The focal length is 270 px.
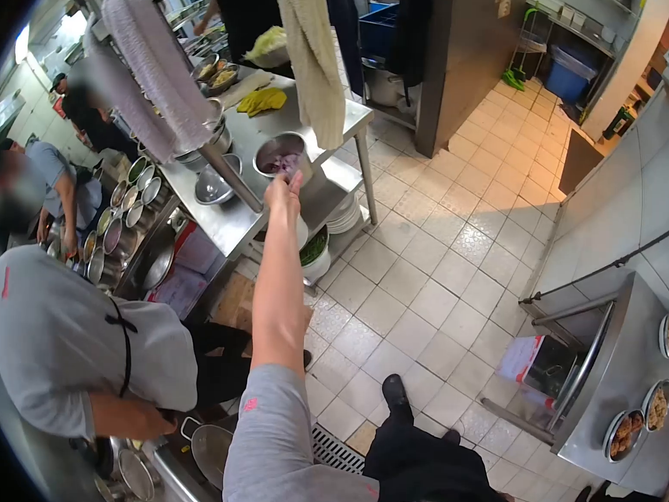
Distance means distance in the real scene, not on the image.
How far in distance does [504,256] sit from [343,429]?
4.160ft

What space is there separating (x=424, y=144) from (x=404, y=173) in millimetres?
220

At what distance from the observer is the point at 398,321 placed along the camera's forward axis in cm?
128.8

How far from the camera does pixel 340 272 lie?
142.5 centimetres

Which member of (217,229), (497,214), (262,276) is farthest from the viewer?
(497,214)

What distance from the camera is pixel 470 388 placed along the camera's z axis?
3.516 ft

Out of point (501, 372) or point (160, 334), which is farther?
point (501, 372)

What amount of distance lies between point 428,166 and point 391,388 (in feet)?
4.252

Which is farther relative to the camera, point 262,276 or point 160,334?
point 160,334

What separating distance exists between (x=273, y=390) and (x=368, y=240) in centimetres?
122.8

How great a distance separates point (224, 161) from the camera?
1.674 ft

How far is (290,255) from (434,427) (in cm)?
117.3

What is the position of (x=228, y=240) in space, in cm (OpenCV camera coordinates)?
(-28.3, -2.8, 66.9)

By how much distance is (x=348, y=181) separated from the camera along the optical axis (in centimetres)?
209.0

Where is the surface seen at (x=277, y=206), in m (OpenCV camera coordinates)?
(-0.109, -0.083, 0.494)

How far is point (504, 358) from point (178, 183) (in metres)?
1.673

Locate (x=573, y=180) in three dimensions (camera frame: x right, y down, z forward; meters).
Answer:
(1.632, -0.495, 1.219)

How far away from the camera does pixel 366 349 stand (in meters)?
1.268

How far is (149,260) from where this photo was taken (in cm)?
100.1

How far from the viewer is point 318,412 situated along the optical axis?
3.902ft

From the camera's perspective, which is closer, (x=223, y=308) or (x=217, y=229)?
(x=217, y=229)

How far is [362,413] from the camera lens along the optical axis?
3.757 feet

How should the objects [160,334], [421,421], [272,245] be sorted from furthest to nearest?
1. [421,421]
2. [160,334]
3. [272,245]
